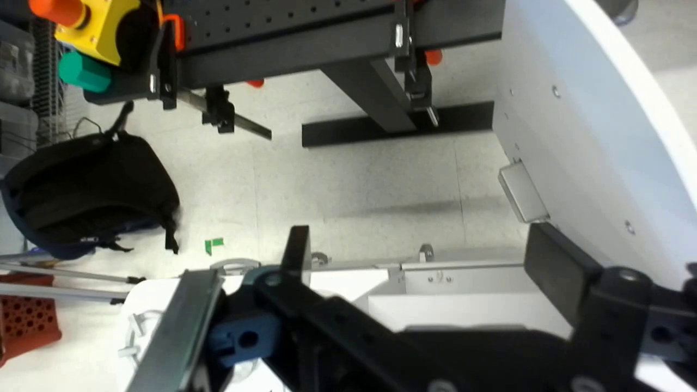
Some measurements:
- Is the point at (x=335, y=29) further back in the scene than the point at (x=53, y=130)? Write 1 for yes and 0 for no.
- 0
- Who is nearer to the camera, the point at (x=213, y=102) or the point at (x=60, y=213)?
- the point at (x=213, y=102)
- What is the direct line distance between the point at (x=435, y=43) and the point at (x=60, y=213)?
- 117.2 cm
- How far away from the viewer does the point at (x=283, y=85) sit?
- 128.7 cm
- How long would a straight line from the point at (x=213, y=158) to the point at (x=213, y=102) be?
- 96.2 cm
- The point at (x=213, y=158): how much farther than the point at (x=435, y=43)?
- 101.4 cm
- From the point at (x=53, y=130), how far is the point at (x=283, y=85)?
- 82.0 cm
